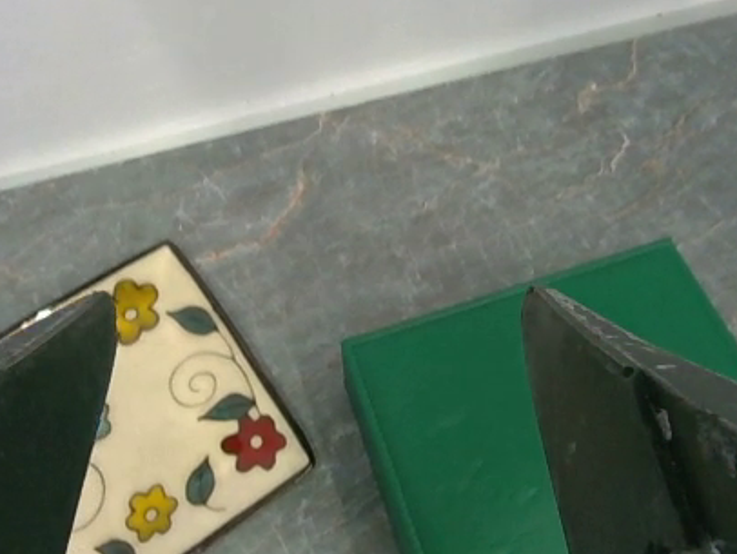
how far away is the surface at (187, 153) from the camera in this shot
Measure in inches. 24.0
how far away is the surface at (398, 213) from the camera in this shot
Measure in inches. 23.1
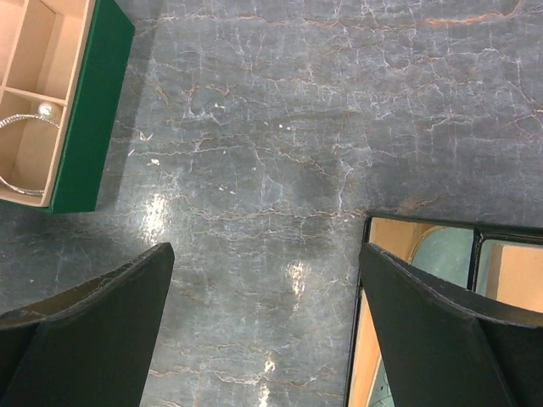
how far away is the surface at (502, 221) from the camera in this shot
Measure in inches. 11.7
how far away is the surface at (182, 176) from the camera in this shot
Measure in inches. 11.7
